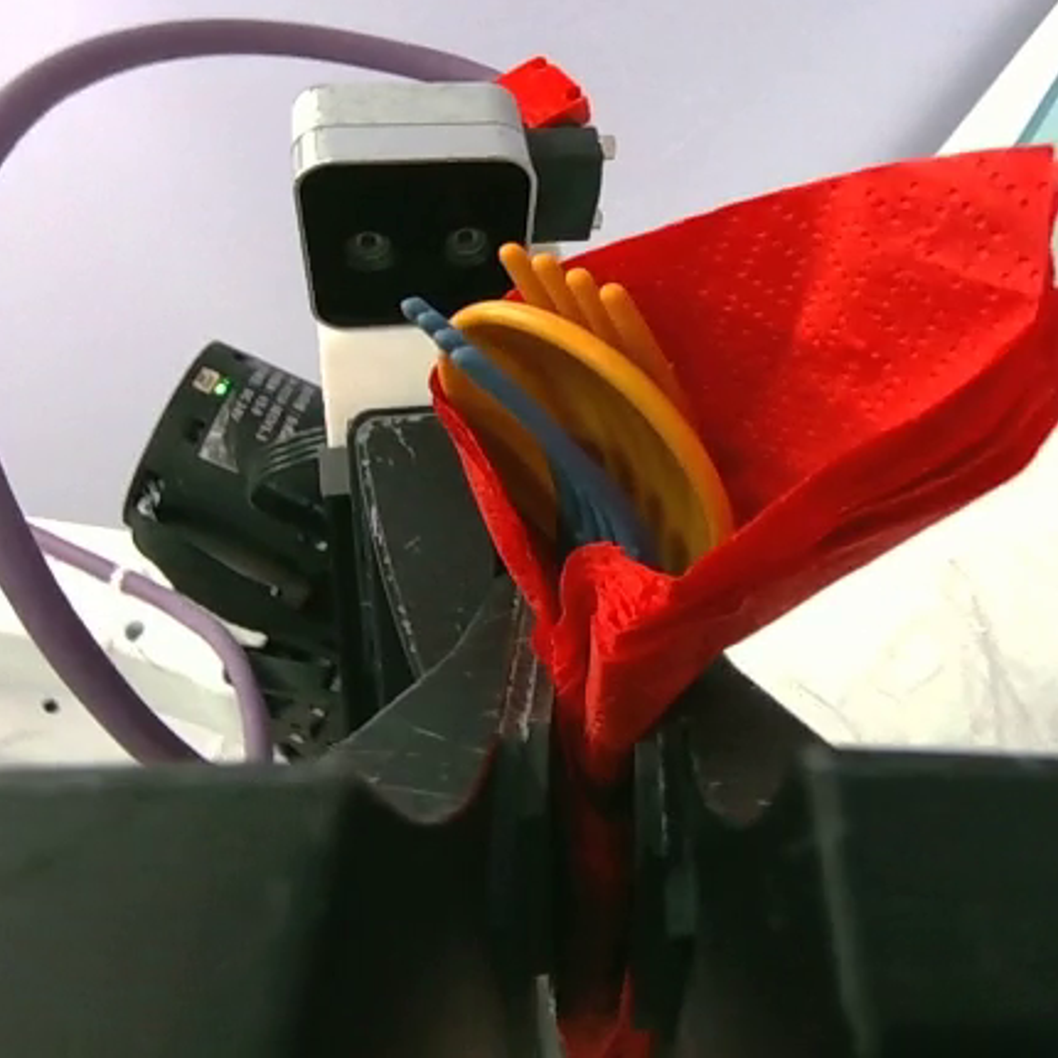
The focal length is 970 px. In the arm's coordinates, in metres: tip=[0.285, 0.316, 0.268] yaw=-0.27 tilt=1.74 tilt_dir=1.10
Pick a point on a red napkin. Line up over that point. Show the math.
Red napkin: pixel (877, 343)
Going straight down, the gripper lands: right of the image
Offset right in the image ≈ 0.063 m (as if seen from straight overhead; perspective puts the point's pixel left of the landing spot)
Offset up in the image ≈ -0.031 m
Image right, in the arm's axes = (cos(yaw), sin(yaw)) = (cos(-0.27), sin(-0.27)) = (0.964, -0.267)
Image up, in the arm's axes = (-sin(yaw), cos(yaw)) = (0.267, 0.964)
Move = offset right × image right + offset up × image up = 0.063 × (0.964, -0.267) + (-0.031) × (0.267, 0.964) = (0.052, -0.047) m
New position = tip + move = (0.285, 0.316) + (0.052, -0.047) = (0.337, 0.269) m
Distance to move = √(0.052² + (-0.047)²) = 0.070 m
Lined up before the move (within 0.02 m)? 0.070 ≥ 0.02, so no
